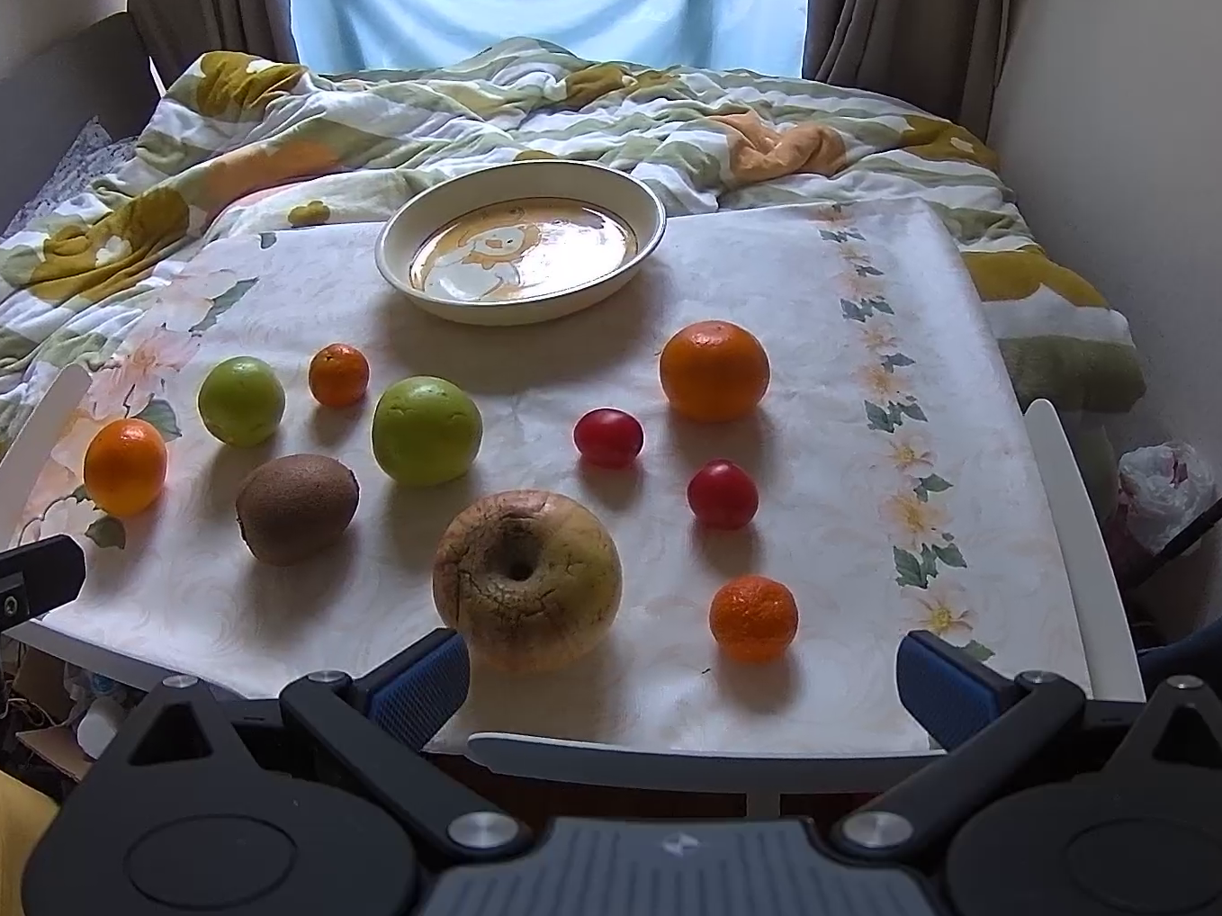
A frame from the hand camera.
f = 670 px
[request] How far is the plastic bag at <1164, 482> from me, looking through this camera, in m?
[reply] I'd estimate 0.680 metres.
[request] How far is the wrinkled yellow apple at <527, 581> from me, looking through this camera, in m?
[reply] I'd estimate 0.232 metres.
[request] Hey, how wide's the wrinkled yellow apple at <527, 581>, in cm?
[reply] Looks like 7.1 centimetres.
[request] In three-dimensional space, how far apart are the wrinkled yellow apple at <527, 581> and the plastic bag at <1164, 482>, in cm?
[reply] The distance is about 80.2 centimetres.
